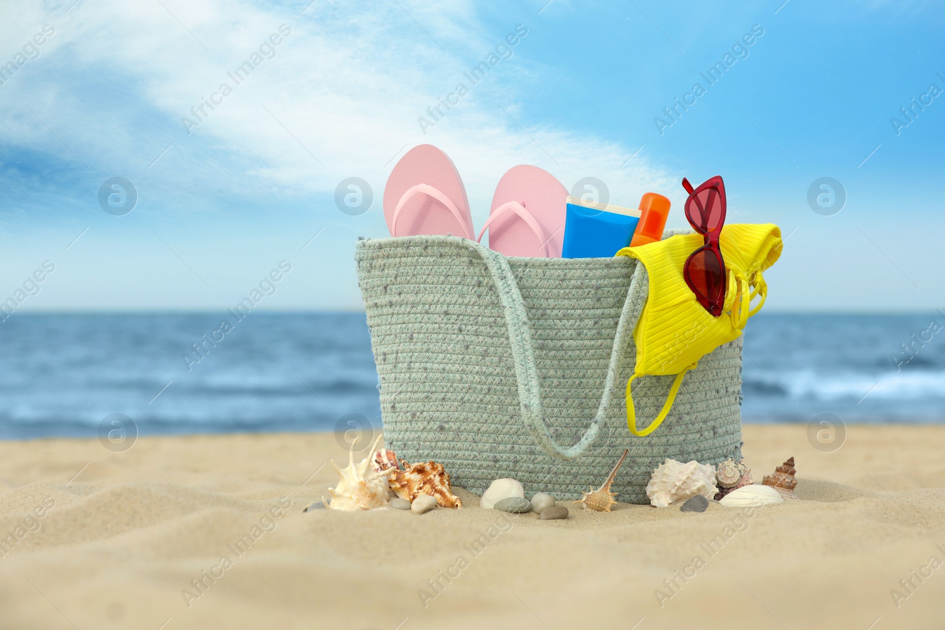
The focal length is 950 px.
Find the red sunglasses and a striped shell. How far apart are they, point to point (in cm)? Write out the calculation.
Red sunglasses: pixel (709, 254), depth: about 93.1 cm
Striped shell: pixel (423, 483), depth: about 96.0 cm
Gap in the image plane: about 36.4 cm
Depth gap = 96.0 - 93.1 = 2.9 cm
Total distance = sqrt(gap in the image plane^2 + depth gap^2) = sqrt(36.4^2 + 2.9^2) = 36.5 cm
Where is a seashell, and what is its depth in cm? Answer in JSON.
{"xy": [359, 485], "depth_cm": 93.2}
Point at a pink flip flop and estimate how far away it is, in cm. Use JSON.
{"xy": [426, 195], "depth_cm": 103.1}
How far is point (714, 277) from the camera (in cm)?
92.9
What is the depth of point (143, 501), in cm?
89.0
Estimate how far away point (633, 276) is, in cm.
91.4
